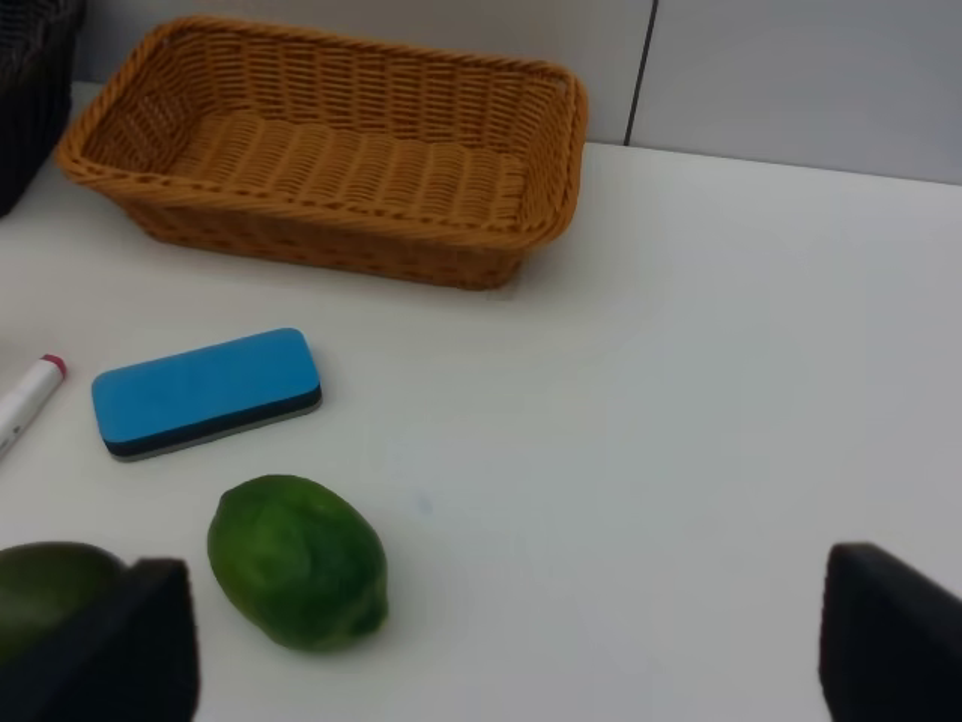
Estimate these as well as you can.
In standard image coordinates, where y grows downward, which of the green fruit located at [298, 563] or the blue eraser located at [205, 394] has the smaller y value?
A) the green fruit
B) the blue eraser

B

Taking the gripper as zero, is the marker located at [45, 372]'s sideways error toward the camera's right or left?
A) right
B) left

B

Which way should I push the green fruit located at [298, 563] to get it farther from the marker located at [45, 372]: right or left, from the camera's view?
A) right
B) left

A

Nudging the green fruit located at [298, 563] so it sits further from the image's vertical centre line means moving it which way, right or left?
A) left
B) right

A

